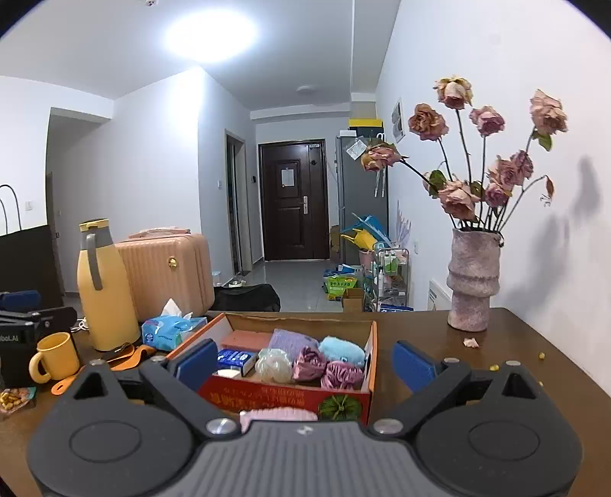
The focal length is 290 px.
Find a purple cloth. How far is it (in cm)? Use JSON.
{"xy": [310, 363], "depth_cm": 45.1}
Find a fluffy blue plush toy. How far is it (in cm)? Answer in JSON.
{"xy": [336, 349], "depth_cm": 47.3}
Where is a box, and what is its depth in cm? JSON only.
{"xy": [230, 394], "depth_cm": 37.7}
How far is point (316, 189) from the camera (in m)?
4.712
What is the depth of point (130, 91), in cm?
247.0
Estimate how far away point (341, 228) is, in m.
3.180
